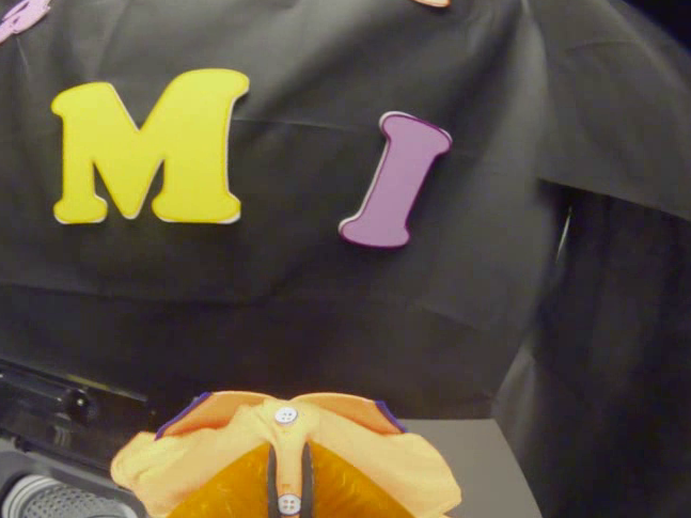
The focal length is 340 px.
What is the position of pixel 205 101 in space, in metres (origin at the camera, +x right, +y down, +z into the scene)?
(-0.204, -0.295, 0.458)

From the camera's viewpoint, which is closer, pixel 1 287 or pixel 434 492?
pixel 434 492

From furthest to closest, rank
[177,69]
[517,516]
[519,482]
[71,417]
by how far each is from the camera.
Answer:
[177,69] > [71,417] > [519,482] > [517,516]

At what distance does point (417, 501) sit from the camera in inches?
3.90

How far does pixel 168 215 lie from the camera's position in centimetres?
52.0

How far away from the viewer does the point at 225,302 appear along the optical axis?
614 mm

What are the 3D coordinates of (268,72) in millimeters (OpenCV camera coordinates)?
(-106, -354, 468)

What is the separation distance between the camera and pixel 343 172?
1.824 ft

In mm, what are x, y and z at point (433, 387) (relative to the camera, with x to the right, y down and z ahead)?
(205, 317, 701)

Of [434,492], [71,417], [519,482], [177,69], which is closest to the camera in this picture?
[434,492]

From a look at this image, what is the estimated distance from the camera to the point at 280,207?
0.561 metres

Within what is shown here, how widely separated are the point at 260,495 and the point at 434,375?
0.684 metres

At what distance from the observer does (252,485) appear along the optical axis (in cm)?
8.6

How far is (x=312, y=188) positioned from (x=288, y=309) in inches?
10.36

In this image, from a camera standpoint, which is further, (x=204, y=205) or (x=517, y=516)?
(x=204, y=205)

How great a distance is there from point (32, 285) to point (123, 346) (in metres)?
0.275

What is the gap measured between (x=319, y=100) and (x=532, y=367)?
71.0 centimetres

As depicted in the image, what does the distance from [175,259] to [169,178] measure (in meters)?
0.168

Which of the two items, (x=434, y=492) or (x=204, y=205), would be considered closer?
(x=434, y=492)

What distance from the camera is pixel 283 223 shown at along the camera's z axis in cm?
57.3

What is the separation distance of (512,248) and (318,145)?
0.410 m

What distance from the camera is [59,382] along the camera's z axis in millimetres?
279

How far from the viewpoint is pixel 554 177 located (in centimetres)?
54.1
